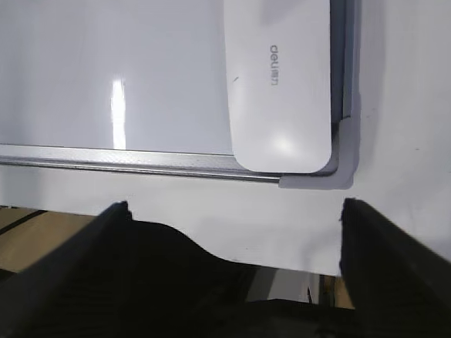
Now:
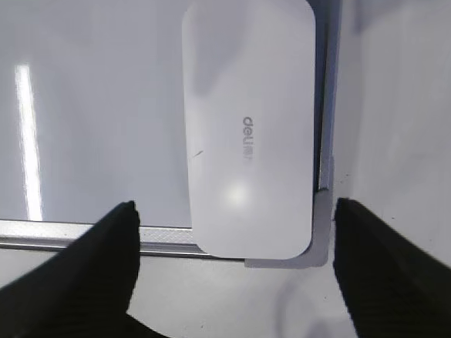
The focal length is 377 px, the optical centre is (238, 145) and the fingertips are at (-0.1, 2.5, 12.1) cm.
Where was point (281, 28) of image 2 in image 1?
out of view
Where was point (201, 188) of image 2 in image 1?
[238, 109]
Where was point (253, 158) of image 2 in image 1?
[279, 81]
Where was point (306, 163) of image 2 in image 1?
[323, 82]
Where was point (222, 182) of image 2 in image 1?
[254, 103]
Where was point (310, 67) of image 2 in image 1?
out of view
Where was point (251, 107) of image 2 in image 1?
[276, 37]
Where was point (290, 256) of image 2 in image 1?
[313, 169]
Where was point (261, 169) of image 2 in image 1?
[287, 91]
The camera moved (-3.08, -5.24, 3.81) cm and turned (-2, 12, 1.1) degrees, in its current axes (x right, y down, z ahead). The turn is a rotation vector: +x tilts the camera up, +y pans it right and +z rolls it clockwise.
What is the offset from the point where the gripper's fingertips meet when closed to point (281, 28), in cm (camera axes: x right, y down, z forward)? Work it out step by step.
Match in image 1: out of view, so can't triangulate
Depth ≈ 17.6 cm
Right of the camera = (x − centre x) × depth / focal length = (281 − 238) × 17.6 / 377 = 2.0 cm
Down from the camera = (y − centre y) × depth / focal length = (28 − 145) × 17.6 / 377 = -5.5 cm
Offset = (right, down, depth) − fingertips = (2.0, -5.5, 17.6) − (-0.1, 2.5, 12.1) = (2.1, -8.0, 5.5) cm
Between the fingers? no
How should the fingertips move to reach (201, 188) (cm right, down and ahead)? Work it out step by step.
Match in image 1: (238, 109)
Lens distortion: small
Without the rotation = (238, 109) rotated by (2, -12, -1.1) degrees = (157, 95)
Parallax in y = 95 − 188 = -93 px
Pixels from centre = 95 − 145 = -50 px
Depth = (focal length × move down − pixels from centre × move ahead) / parallax = (377 × (-5.24) − (-50) × 3.81) / (-93) = (-1975.48 − (-190.5)) / (-93) = -1784.98 / (-93) = 19.2 cm
Right of the camera = (x − centre x) × depth / focal length = (201 − 238) × 19.2 / 377 = -1.9 cm
Down from the camera = (y − centre y) × depth / focal length = (188 − 145) × 19.2 / 377 = 2.2 cm
Offset = (right, down, depth) − fingertips = (-1.9, 2.2, 19.2) − (-0.1, 2.5, 12.1) = (-1.8, -0.3, 7.1) cm
Between the fingers? no
